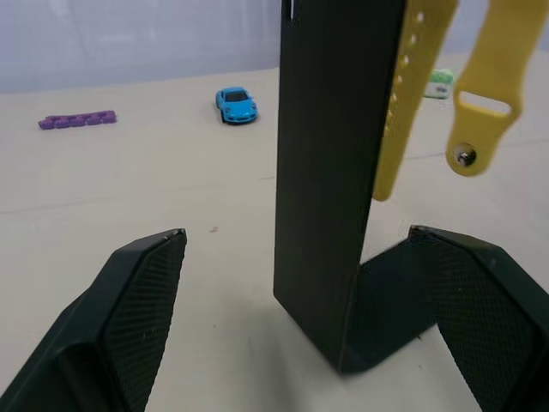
**what is distance between pixel (478, 283) and the straps at (485, 69)
Tell me briefly.**
Roughly 0.096 m.

**depth of the straps at (485, 69)
Tell me briefly.**
The camera is 0.126 m from the straps at (485, 69).

**What's the distance to pixel (99, 118) from the camera position? Tell me briefly.**
It's about 0.455 m away.

**Pixel (141, 291) — depth? Tell me briefly.**
0.069 m, roughly.

**i need the depth for pixel (281, 202)
Tell me briefly.**
Depth: 0.141 m.

**What's the camera depth reading for pixel (478, 283)? Tell me briefly.**
About 0.070 m.

**Can you tell me which is farther away, pixel (283, 102) or pixel (285, 374)? Tell me briefly.**
Pixel (285, 374), it's more distant.

**Tell me the distance from the viewpoint to pixel (315, 376). Tell me briefly.**
0.159 m or so.

